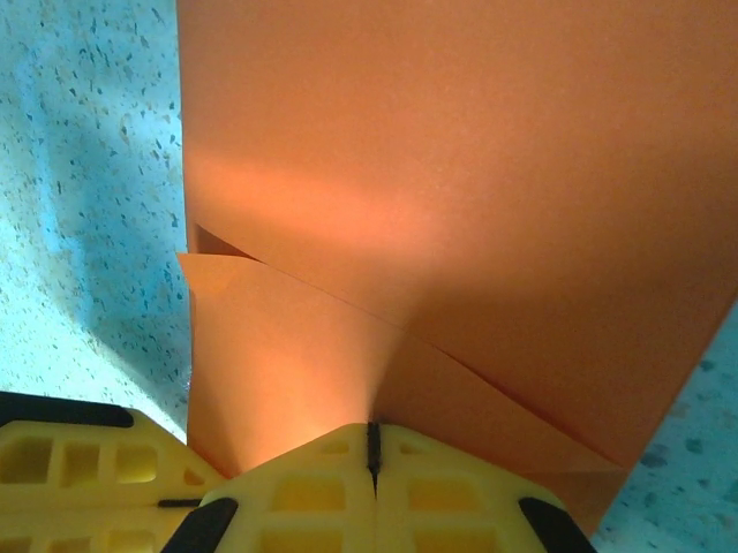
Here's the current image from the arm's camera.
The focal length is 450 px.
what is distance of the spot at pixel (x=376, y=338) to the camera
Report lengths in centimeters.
It's 8.4 centimeters away.
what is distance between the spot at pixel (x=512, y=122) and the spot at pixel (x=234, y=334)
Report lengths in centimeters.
Around 7.8 centimeters, point to point.
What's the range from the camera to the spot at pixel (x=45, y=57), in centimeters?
Roughly 12.1 centimeters from the viewpoint.
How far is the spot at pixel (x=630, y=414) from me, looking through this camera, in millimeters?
63 millimeters or so.
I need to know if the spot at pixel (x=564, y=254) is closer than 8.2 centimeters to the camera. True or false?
True.
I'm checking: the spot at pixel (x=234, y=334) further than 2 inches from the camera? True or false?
True.
